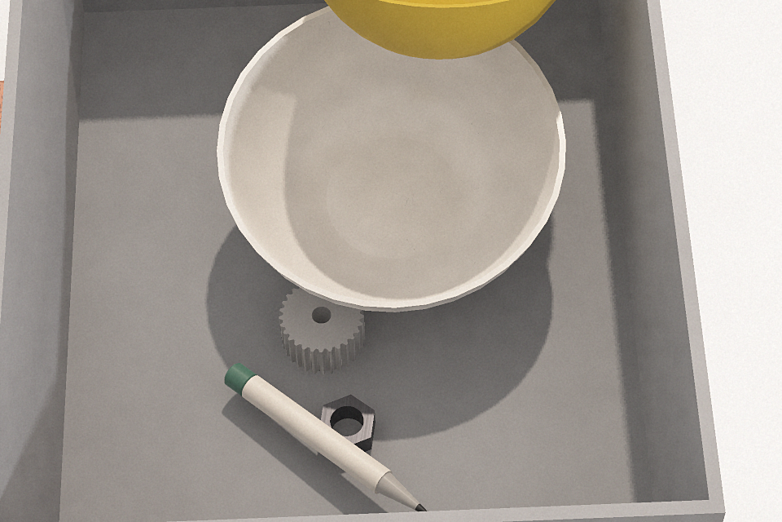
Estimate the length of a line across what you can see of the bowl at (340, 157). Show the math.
Physical span: about 17.0 cm
Endpoints: (218, 135), (557, 196)
Span in the image = sqrt((557 - 218)^2 + (196 - 135)^2) = 344 px
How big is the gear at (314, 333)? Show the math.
Physical span: about 4.4 cm
Endpoints: (279, 321), (360, 350)
Span in the image = sqrt((360 - 279)^2 + (350 - 321)^2) = 86 px
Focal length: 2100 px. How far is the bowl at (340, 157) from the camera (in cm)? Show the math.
Depth = focal length * physical span / span in the image = 2100 * 17.0 / 344 = 103.8 cm
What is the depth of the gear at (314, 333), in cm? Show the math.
Depth = focal length * physical span / span in the image = 2100 * 4.4 / 86 = 107.4 cm
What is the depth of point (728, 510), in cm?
102.1
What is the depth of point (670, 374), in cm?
93.7
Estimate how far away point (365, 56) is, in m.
1.092
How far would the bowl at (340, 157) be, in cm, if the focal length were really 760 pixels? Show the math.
Depth = focal length * physical span / span in the image = 760 * 17.0 / 344 = 37.6 cm
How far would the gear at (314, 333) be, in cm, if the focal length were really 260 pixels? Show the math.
Depth = focal length * physical span / span in the image = 260 * 4.4 / 86 = 13.3 cm
